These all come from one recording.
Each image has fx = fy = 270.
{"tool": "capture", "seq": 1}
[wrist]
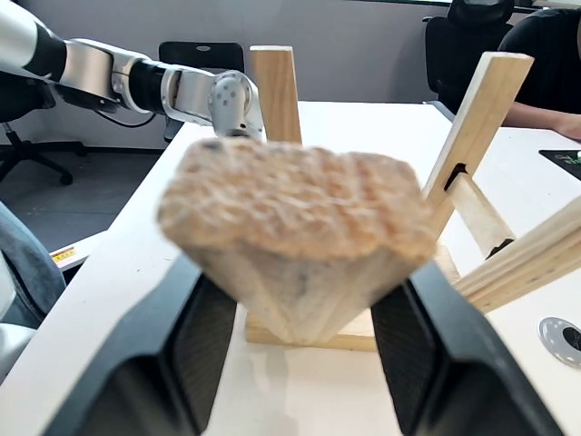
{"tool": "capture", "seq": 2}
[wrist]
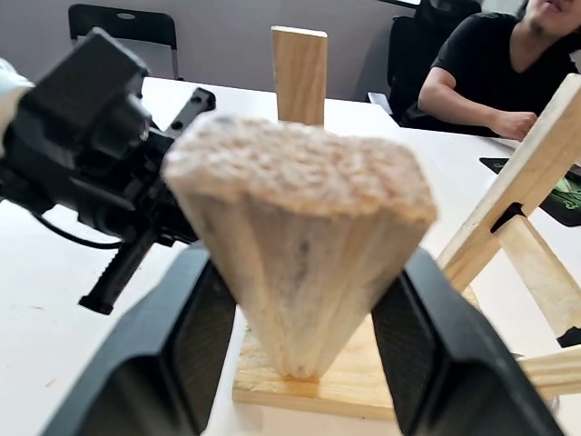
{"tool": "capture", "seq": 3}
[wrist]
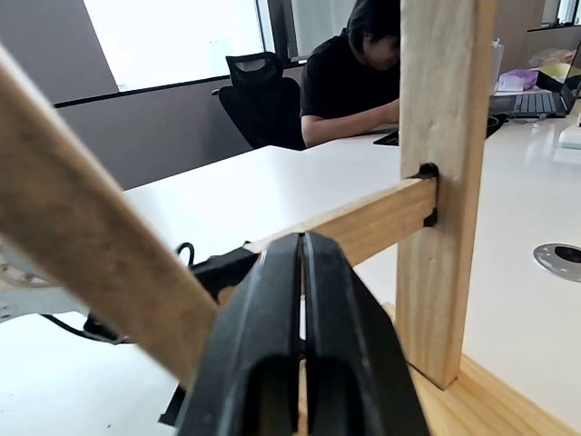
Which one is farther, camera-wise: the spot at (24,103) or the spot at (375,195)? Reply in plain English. From the camera's viewpoint, the farther of the spot at (24,103) and the spot at (375,195) is the spot at (375,195).
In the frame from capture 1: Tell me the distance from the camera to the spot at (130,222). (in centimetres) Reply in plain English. The range from the camera to the spot at (130,222) is 39.0 centimetres.
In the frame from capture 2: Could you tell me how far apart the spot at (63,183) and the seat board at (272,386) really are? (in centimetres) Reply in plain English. distance from the spot at (63,183) to the seat board at (272,386) is roughly 18.5 centimetres
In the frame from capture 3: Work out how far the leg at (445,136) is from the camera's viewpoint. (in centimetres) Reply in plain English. Measured from the camera, the leg at (445,136) is 12.5 centimetres away.
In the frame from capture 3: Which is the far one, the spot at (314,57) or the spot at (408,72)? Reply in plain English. Given the spot at (314,57) and the spot at (408,72), the farther one from the lens is the spot at (314,57).
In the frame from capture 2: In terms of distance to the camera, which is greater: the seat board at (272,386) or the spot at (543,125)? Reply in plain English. Of the seat board at (272,386) and the spot at (543,125), the one farther from the camera is the seat board at (272,386).
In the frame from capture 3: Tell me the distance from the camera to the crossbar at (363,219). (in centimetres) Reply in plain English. The estimated depth of the crossbar at (363,219) from the camera is 12.1 centimetres.
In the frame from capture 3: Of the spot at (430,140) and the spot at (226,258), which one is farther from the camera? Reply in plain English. Between the spot at (226,258) and the spot at (430,140), the one lying at greater depth is the spot at (430,140).
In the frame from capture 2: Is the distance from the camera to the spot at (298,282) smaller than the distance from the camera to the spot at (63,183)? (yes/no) yes
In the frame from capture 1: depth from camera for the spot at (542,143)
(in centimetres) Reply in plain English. The range from the camera to the spot at (542,143) is 67.2 centimetres.
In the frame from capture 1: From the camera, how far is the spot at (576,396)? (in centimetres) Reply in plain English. The scene depth at the spot at (576,396) is 24.6 centimetres.
